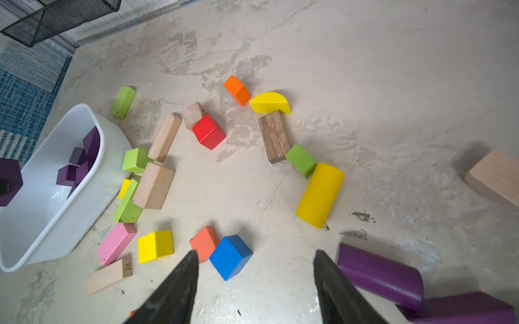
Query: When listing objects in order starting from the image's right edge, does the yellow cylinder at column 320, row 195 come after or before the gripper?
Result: before
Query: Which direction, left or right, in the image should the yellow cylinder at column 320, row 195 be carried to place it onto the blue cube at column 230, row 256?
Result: left
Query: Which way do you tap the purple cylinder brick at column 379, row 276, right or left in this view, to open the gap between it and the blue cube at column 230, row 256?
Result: right
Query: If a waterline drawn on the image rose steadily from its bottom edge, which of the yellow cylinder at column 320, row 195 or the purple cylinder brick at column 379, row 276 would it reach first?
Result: the purple cylinder brick
